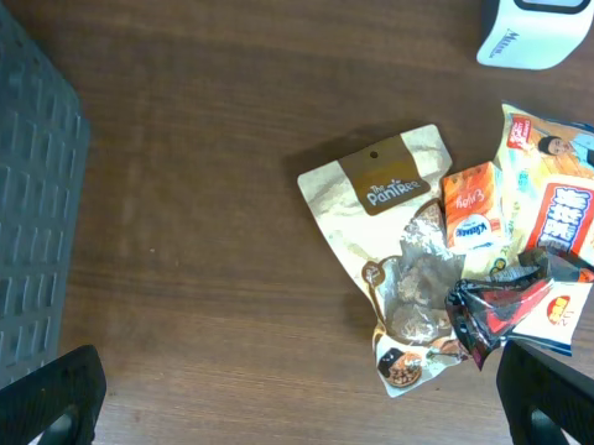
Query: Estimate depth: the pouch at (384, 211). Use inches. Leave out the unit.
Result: 14.3
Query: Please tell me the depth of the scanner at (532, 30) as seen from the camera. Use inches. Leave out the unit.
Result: 14.5
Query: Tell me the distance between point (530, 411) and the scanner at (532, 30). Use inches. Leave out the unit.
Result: 15.7
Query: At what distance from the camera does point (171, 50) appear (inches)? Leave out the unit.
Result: 16.4
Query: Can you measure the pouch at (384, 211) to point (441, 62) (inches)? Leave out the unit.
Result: 7.3
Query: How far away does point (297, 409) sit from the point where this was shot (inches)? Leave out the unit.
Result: 15.1
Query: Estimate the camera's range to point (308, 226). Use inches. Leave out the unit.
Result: 15.8
